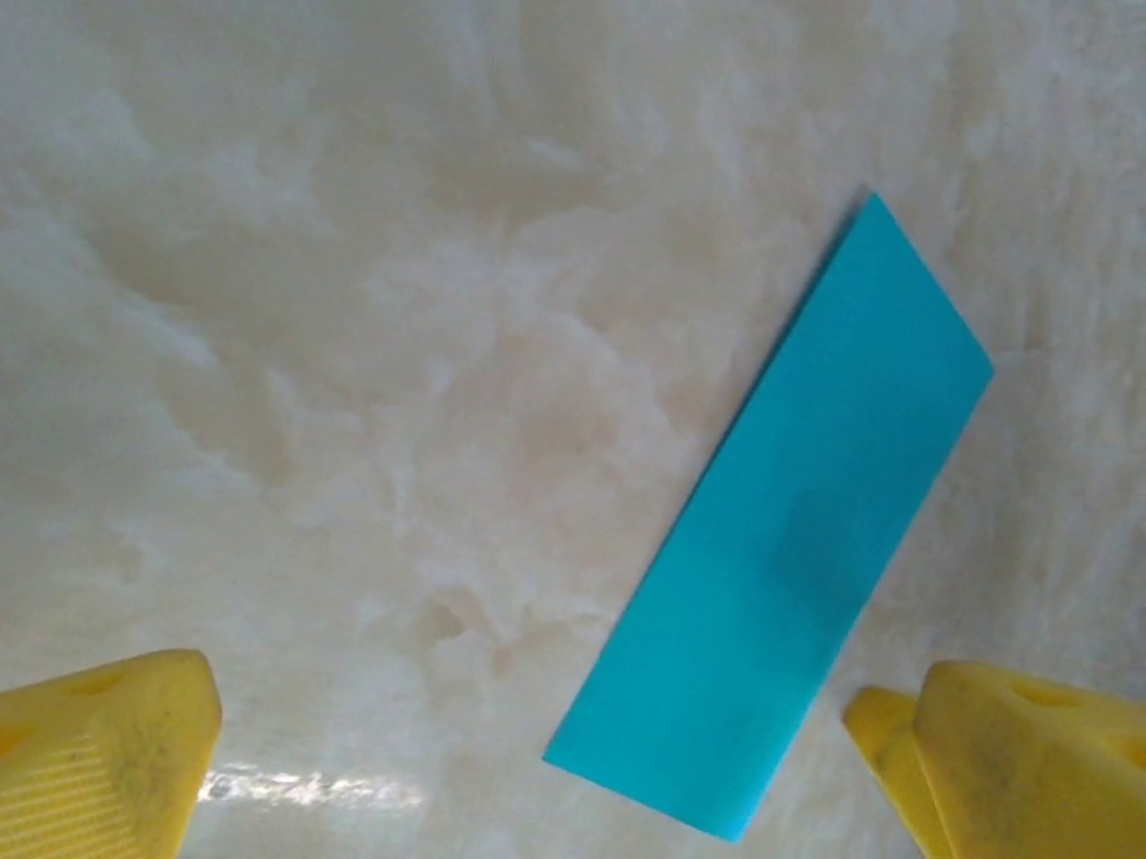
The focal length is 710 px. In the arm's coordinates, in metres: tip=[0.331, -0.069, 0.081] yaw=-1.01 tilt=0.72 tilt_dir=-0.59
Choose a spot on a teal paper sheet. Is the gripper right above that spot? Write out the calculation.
Teal paper sheet: at (686, 714)
Spot straight below the gripper: (363, 552)
Gap right in the picture ≈ 0.099 m
Gap up in the picture ≈ -0.074 m
Picture right, in the arm's axes = (cos(yaw), sin(yaw)) = (cos(-1.01), sin(-1.01)) = (0.532, -0.847)
Picture up, in the arm's axes = (-sin(yaw), cos(yaw)) = (0.847, 0.532)
Move = gap right × picture right + gap up × picture up = 0.099 × (0.532, -0.847) + (-0.074) × (0.847, 0.532) = (-0.010, -0.123) m
New position = tip + move = (0.331, -0.069) + (-0.010, -0.123) = (0.321, -0.192) m
Length of the move = √((-0.010)² + (-0.123)²) = 0.123 m
Lined up (within 0.02 m)? 0.123 ≥ 0.02, so no
